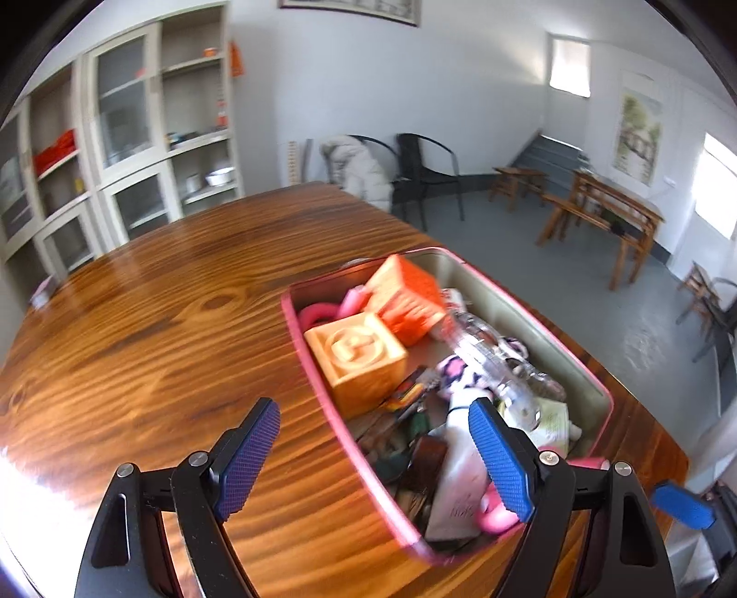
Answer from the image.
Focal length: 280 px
Ranking the objects by how close they appear to the image's bottom edge, closest first, does the pale orange block at pixel x=354, y=359 rank above the white tube?
no

If the camera faces along -z, as in OpenGL, which would have the smaller z coordinate, the brighter orange block at pixel x=409, y=299 or the white tube?
the brighter orange block

Which would a tape measure from the camera show a bigger reading for, the brighter orange block at pixel x=409, y=299 or the white tube?
the brighter orange block

